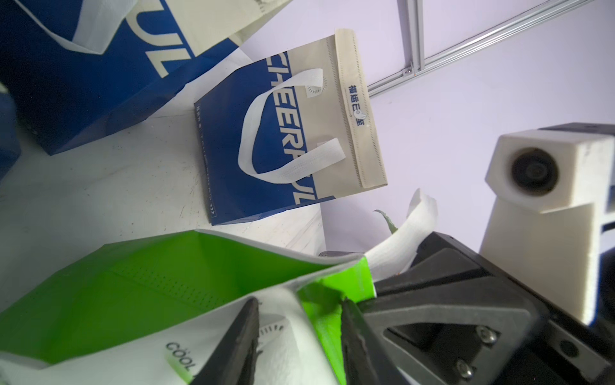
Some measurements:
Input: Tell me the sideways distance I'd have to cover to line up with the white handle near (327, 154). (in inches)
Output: right 1.2 inches
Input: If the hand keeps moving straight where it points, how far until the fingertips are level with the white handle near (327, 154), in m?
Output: 0.184 meters
